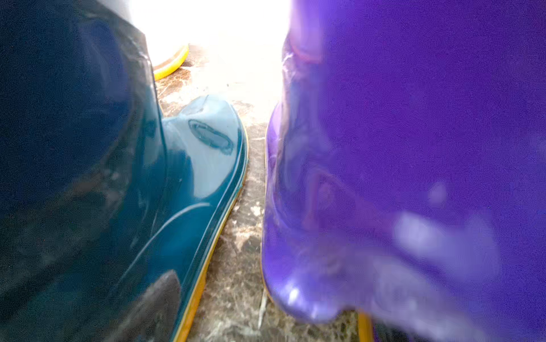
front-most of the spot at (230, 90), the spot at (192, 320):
the spot at (192, 320)
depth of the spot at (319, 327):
0.13 metres
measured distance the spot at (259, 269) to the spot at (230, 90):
0.25 metres
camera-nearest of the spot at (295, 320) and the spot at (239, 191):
the spot at (295, 320)
